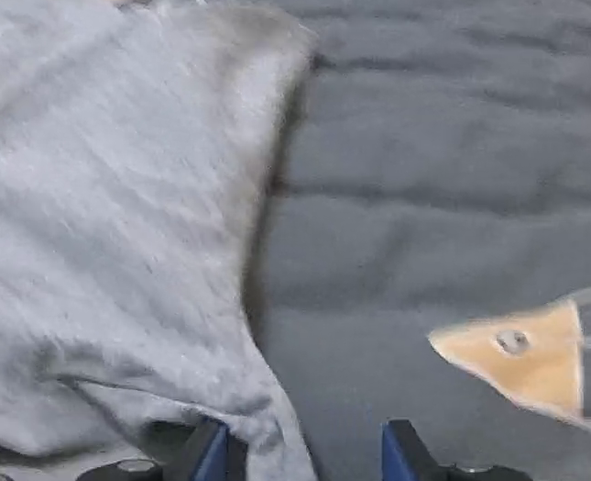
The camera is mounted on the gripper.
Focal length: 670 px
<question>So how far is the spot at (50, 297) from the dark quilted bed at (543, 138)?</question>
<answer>8.1 in</answer>
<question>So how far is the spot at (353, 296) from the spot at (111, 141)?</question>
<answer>4.2 in</answer>
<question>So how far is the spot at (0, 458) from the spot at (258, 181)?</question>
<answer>5.1 in</answer>
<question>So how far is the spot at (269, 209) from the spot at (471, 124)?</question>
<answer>4.0 in</answer>
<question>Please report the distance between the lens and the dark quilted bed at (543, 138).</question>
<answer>10.9 in</answer>
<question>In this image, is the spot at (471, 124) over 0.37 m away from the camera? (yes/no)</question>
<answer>No</answer>
